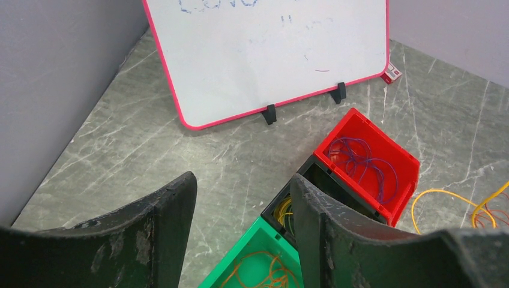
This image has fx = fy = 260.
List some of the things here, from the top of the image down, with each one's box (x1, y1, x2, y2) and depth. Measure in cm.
- whiteboard: [143, 0, 389, 130], 40.8 cm
- small red box: [381, 62, 402, 84], 56.8 cm
- black plastic stand: [330, 82, 346, 104], 49.5 cm
- black plastic stand: [261, 104, 277, 125], 44.8 cm
- red plastic bin: [314, 108, 420, 227], 44.4 cm
- yellow cable: [274, 196, 292, 228], 39.7 cm
- green plastic bin: [199, 218, 303, 288], 35.4 cm

